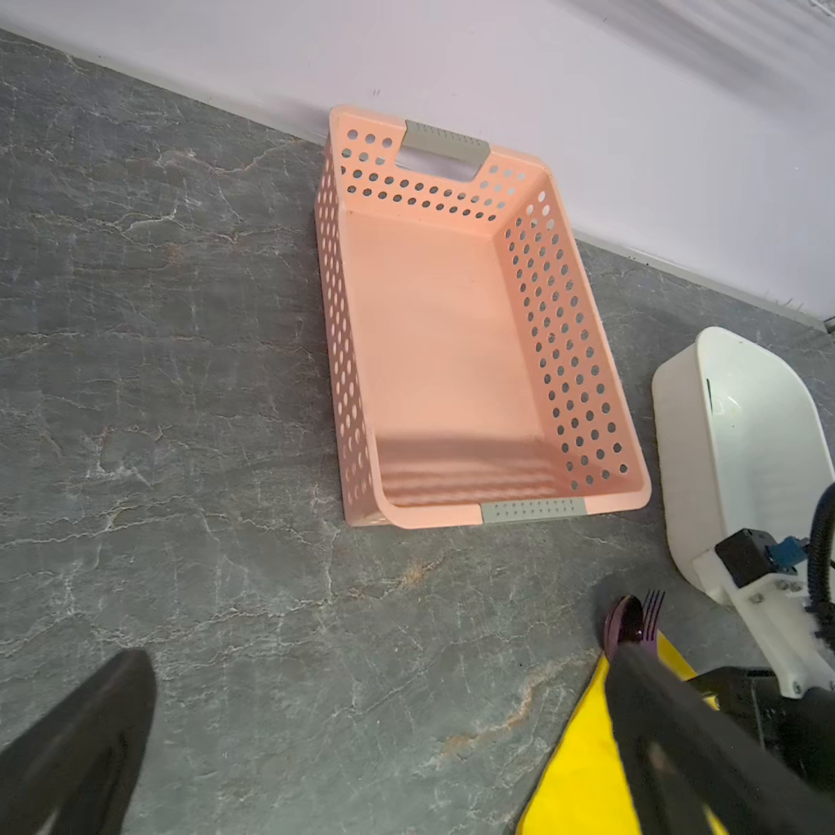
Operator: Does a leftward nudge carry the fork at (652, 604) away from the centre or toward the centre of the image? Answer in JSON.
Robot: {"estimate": "toward the centre"}
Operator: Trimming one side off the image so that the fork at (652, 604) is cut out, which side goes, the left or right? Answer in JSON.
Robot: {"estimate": "right"}
